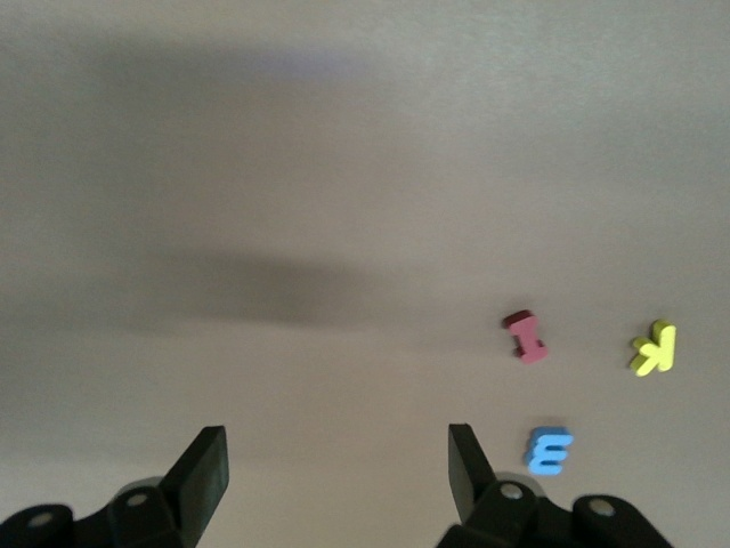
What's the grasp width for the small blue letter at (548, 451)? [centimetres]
2.6 centimetres
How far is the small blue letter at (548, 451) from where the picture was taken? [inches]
11.7 inches
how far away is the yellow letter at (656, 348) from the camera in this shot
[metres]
0.265 metres
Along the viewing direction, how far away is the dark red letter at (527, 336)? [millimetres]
255 millimetres
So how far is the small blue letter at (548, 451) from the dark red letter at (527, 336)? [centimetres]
9.8 centimetres
